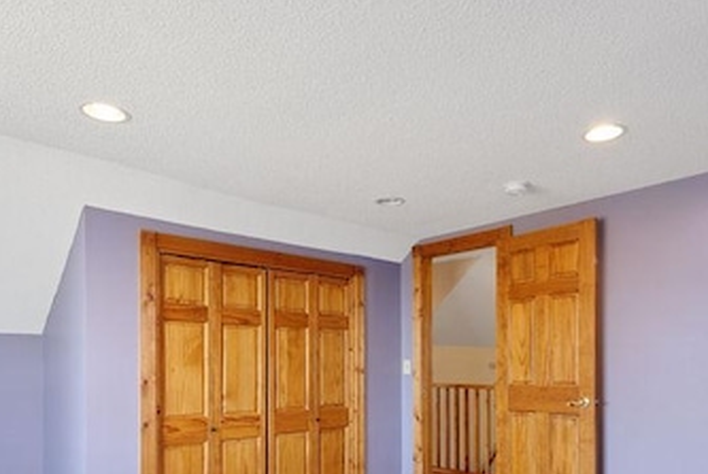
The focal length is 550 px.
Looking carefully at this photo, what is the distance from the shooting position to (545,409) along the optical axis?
138 inches

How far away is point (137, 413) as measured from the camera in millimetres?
3217

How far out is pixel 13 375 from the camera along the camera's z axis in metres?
3.59

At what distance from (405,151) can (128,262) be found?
5.74 feet

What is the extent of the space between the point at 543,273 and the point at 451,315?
3.10 m

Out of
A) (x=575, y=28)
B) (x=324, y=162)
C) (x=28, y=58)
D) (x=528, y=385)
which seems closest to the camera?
(x=575, y=28)

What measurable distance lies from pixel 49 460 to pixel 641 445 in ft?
12.2

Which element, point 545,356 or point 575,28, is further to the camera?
point 545,356

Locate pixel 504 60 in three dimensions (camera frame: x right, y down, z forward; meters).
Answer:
(0.54, -0.60, 2.04)

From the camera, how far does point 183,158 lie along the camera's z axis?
3.10 meters

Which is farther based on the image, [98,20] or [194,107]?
[194,107]

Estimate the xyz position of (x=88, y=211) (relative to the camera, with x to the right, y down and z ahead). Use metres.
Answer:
(-1.47, -0.11, 3.26)

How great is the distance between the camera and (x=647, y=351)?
3182mm

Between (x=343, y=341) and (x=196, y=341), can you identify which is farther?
(x=343, y=341)

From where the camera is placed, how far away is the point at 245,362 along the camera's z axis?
149 inches

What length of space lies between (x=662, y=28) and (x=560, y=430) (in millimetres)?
2542

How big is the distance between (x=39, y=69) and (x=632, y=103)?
2.29 meters

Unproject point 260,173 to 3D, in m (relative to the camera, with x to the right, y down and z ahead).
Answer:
(-0.52, -0.33, 3.29)

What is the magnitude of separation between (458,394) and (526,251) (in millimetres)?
2570

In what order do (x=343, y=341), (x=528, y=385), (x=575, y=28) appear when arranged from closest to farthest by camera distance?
(x=575, y=28) → (x=528, y=385) → (x=343, y=341)

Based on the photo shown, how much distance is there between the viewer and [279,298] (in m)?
4.05

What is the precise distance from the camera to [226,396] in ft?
12.0

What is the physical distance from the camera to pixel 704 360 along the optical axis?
295 centimetres
